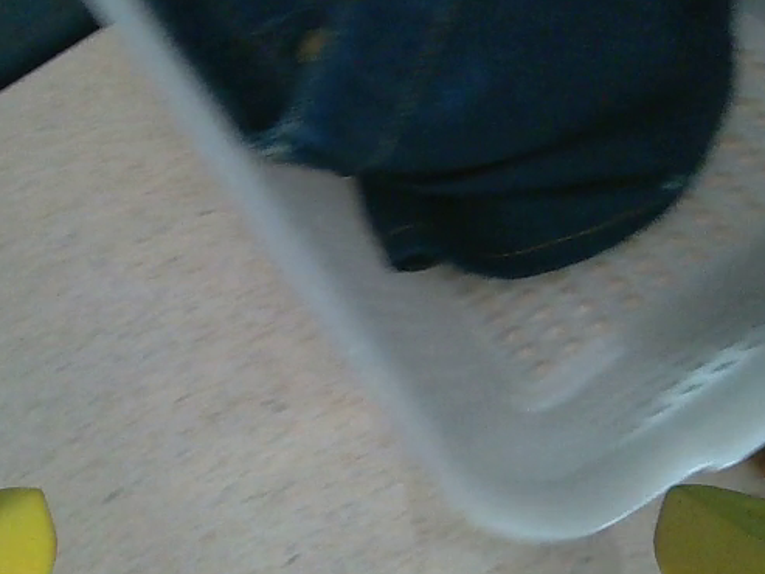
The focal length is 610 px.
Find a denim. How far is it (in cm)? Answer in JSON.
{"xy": [512, 78], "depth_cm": 21.3}
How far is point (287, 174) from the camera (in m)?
0.231
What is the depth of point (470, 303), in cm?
27.8
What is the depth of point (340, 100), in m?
0.215
